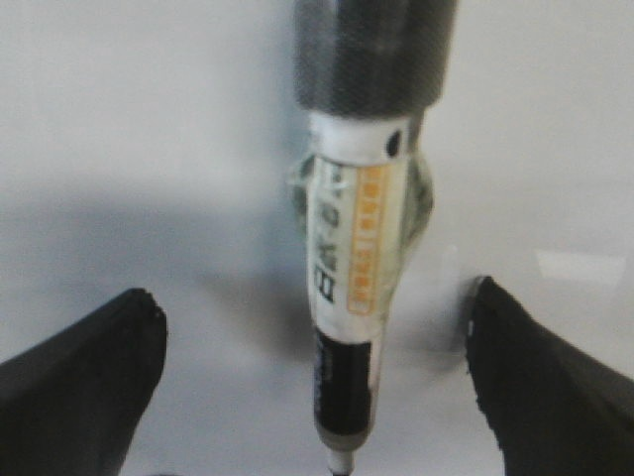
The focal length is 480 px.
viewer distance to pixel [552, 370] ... 7.8 centimeters
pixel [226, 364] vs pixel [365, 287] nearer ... pixel [365, 287]
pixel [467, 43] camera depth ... 9.1 centimeters
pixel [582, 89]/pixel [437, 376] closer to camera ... pixel [582, 89]
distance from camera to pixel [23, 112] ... 10.9 centimeters
